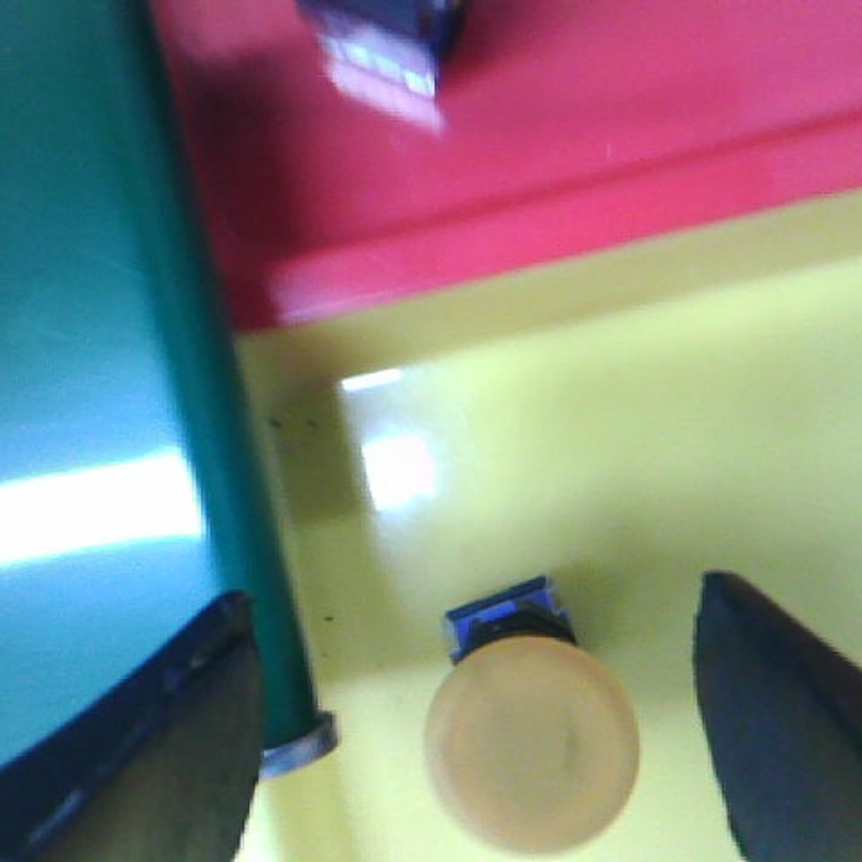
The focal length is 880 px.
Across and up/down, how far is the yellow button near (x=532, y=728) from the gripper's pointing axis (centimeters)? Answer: 0.8 centimeters right, 3.7 centimeters down
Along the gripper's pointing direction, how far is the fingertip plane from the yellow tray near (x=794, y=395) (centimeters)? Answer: ~11.9 centimeters
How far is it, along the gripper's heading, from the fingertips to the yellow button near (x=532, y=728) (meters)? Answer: ~0.029 meters
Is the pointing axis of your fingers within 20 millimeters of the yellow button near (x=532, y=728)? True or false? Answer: False
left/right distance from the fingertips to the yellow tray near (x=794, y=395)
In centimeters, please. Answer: 8.1 centimeters right
